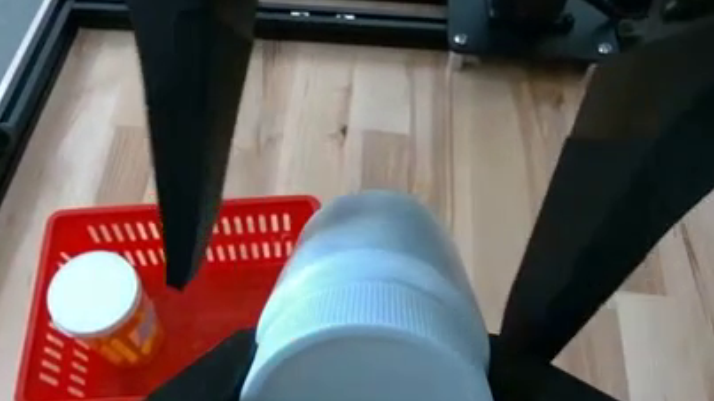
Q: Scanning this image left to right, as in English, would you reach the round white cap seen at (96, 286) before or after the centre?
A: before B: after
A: A
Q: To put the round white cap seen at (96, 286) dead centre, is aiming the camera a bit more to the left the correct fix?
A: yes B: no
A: A
